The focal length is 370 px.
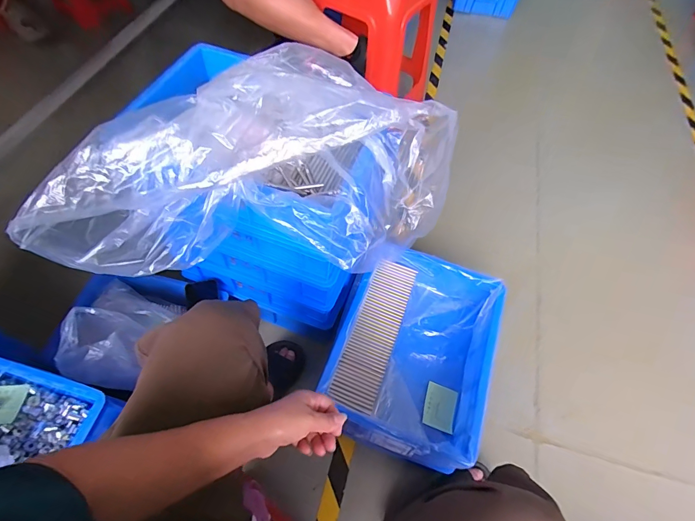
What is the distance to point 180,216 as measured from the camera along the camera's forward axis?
0.52 meters

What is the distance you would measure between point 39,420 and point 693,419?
1.33m

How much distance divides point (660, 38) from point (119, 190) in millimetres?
2355

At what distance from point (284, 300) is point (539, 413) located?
2.211 feet

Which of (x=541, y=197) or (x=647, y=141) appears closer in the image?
(x=541, y=197)

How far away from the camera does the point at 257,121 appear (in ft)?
1.78

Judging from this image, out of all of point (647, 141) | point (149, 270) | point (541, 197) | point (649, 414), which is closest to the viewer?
point (149, 270)

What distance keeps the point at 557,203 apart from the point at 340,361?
881 millimetres

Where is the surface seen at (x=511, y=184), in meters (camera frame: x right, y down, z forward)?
(0.558, -0.255, 1.312)

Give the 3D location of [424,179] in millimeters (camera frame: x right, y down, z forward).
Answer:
(119, -125, 591)

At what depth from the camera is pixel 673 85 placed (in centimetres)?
164.8

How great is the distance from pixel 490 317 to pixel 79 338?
0.80 meters

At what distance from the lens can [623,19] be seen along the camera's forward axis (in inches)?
76.40

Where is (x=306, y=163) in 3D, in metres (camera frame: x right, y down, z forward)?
(-0.073, -0.168, 0.652)

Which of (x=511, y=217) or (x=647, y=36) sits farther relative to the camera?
(x=647, y=36)

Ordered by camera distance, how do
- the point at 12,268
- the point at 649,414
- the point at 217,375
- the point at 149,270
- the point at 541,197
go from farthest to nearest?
the point at 541,197 > the point at 12,268 > the point at 649,414 > the point at 149,270 > the point at 217,375

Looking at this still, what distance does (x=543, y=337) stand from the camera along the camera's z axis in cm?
99.5

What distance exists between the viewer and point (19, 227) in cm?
49.7

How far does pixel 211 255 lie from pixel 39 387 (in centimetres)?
37.2

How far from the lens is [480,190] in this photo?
131.8 centimetres

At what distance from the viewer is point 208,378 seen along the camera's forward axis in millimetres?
433

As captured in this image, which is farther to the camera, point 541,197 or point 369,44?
point 541,197

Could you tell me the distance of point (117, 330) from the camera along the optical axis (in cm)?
67.5
